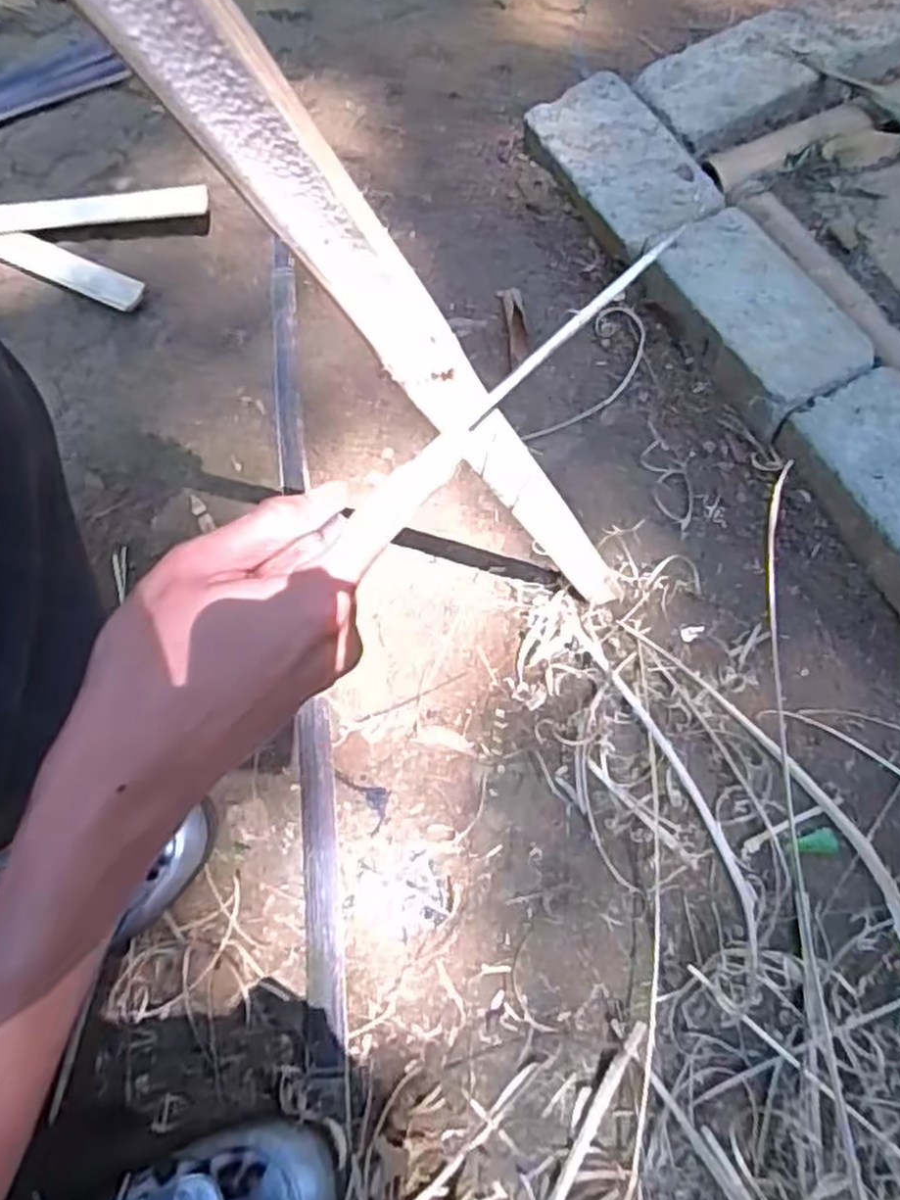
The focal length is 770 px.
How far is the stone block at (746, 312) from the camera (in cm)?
68.8
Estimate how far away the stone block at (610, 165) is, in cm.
76.0
